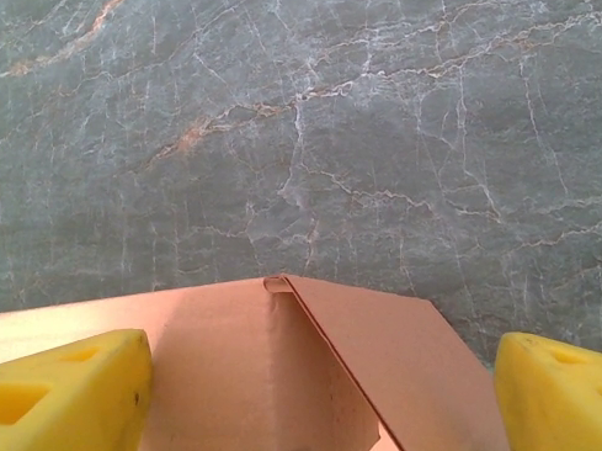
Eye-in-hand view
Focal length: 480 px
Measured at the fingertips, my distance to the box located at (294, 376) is 8 millimeters.
